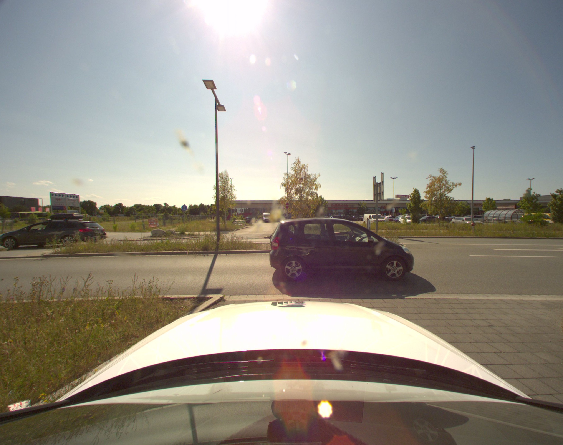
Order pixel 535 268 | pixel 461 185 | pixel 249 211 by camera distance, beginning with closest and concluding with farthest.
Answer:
pixel 535 268
pixel 461 185
pixel 249 211

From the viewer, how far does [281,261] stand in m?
5.32

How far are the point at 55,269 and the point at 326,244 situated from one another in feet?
27.4

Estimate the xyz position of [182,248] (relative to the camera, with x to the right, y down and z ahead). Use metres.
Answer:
(-4.51, 1.15, 9.19)

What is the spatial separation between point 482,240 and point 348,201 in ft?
179

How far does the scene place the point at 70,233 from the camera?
457 inches

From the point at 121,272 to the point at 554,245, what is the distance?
729 inches

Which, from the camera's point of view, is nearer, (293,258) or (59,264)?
(293,258)

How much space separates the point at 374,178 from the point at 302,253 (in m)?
14.8

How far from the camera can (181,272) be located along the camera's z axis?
6.09m

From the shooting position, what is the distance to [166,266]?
6.73 metres

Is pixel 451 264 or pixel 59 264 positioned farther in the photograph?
pixel 59 264

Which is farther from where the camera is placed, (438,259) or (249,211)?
(249,211)

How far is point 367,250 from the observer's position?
5.15m

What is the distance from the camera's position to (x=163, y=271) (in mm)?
6092

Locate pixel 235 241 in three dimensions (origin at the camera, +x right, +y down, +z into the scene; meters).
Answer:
(-2.31, 0.94, 9.67)

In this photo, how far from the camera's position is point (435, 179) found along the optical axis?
76.3 feet

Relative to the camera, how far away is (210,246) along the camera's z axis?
373 inches

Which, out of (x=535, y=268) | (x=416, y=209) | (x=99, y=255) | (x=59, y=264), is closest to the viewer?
(x=535, y=268)

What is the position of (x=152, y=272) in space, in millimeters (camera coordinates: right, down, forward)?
(-3830, 1460, 6061)

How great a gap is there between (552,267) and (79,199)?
27020mm

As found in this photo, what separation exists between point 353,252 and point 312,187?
19221 millimetres

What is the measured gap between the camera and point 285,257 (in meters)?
5.19
